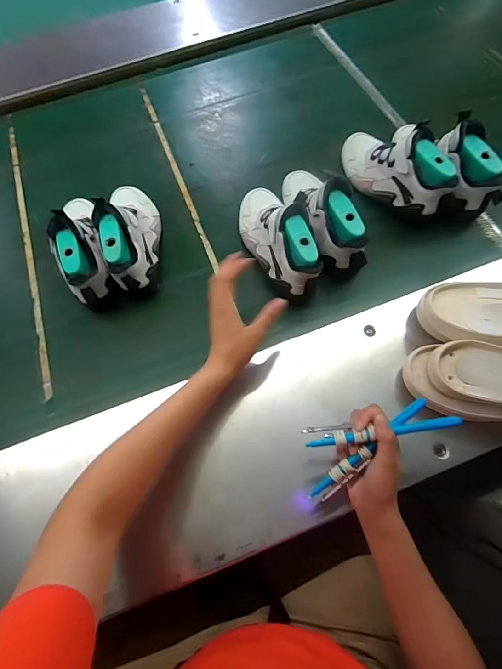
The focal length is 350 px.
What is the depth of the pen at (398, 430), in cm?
39.1
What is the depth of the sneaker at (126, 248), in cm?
59.0
